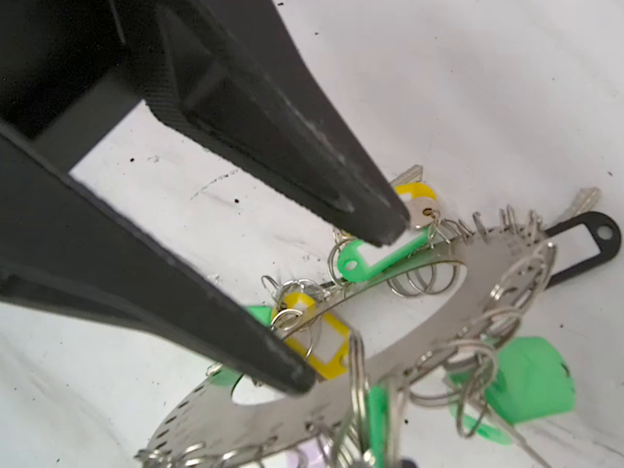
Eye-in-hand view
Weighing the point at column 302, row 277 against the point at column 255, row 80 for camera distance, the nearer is the point at column 255, row 80.
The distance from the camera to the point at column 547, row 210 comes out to 0.226 m.
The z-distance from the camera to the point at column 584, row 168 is 0.225 m.
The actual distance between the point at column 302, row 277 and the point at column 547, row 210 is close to 0.120 m.
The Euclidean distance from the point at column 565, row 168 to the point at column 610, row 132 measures 0.027 m.
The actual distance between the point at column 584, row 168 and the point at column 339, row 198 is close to 0.169 m.
